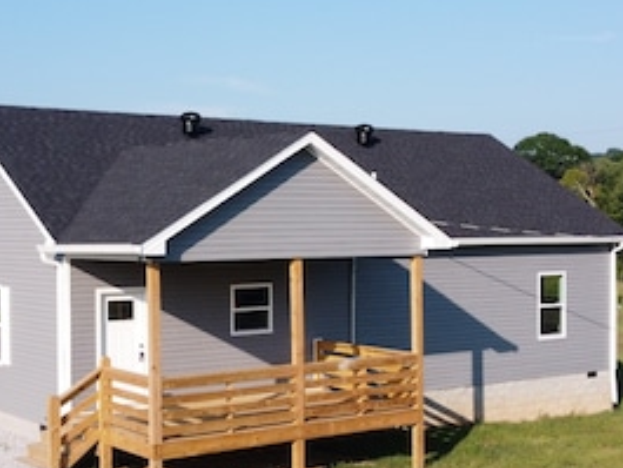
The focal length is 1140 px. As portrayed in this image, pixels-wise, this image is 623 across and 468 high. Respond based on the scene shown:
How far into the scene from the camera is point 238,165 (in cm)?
1481

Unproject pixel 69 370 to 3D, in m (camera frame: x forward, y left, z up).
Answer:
(15.61, 3.33, -1.88)

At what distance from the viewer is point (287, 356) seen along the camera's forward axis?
1748cm

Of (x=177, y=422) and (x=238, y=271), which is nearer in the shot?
(x=177, y=422)

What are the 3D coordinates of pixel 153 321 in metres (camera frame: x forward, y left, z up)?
(13.81, 1.91, -1.06)

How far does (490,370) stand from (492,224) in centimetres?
260

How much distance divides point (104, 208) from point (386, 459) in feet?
17.8

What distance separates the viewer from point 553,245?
2078 centimetres

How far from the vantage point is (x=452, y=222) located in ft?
65.8

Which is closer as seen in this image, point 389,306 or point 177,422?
point 177,422

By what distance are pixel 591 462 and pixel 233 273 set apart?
228 inches

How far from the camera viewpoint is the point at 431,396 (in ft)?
62.0

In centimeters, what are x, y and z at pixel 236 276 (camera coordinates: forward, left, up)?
(1689, 112, -63)

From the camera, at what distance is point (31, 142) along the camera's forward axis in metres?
17.9

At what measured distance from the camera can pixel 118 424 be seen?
14507 mm

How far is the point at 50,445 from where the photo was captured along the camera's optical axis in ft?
48.1

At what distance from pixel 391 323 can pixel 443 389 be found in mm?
1486

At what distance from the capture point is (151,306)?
1380 centimetres

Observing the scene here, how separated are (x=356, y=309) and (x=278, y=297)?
4.97ft

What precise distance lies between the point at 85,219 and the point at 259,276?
2.84 m
